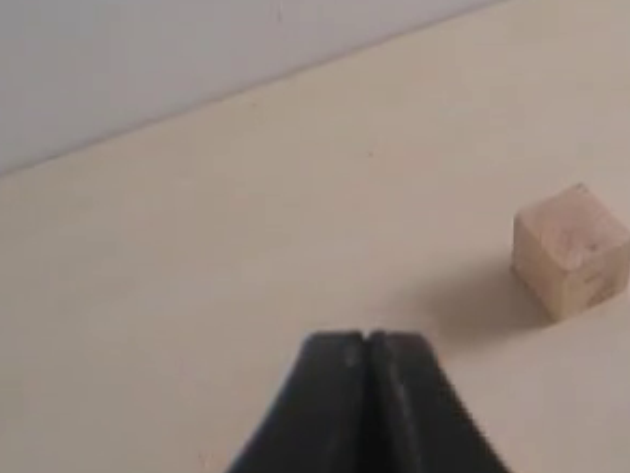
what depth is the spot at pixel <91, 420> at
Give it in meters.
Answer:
0.483 m
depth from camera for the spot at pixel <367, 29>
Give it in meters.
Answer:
0.614 m
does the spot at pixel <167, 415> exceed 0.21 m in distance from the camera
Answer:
yes
